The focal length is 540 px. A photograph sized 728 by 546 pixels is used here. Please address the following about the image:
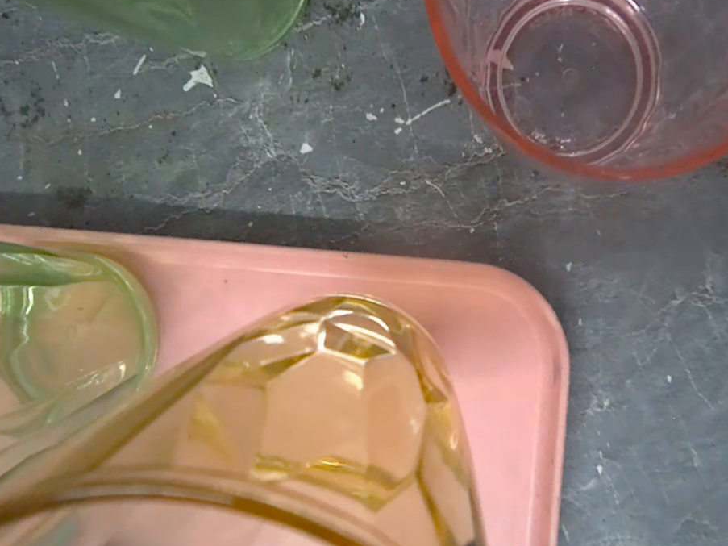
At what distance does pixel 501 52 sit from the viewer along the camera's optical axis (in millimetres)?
189

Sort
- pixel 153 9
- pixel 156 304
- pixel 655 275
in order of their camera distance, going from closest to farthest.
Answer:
pixel 153 9
pixel 655 275
pixel 156 304

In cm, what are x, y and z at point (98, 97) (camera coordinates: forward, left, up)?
(22.9, 9.4, 6.1)

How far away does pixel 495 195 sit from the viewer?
0.639ft

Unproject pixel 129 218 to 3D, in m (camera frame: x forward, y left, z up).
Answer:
(0.230, 0.084, 0.019)

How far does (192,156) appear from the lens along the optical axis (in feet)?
0.729

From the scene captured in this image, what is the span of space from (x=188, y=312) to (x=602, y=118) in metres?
0.167

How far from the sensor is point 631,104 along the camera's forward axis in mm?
179

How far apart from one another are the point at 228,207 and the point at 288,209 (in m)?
0.022

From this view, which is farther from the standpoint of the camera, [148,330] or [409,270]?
[148,330]

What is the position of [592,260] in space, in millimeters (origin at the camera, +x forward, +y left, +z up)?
(187, -84, 4)

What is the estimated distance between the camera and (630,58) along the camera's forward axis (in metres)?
0.178

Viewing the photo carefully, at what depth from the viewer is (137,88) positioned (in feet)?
0.740

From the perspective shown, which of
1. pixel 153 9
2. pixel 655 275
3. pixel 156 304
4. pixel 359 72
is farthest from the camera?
pixel 156 304

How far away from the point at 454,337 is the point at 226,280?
0.086 m

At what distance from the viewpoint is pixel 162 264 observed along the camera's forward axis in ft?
0.735

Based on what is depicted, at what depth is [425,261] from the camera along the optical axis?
0.621 feet

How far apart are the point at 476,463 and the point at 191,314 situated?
0.386 ft

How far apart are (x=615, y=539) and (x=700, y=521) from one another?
0.033m

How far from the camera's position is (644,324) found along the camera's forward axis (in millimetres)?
184

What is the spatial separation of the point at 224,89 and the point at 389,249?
0.082 m

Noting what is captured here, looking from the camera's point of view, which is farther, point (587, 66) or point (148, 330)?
point (148, 330)

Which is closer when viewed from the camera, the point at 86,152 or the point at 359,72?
the point at 359,72
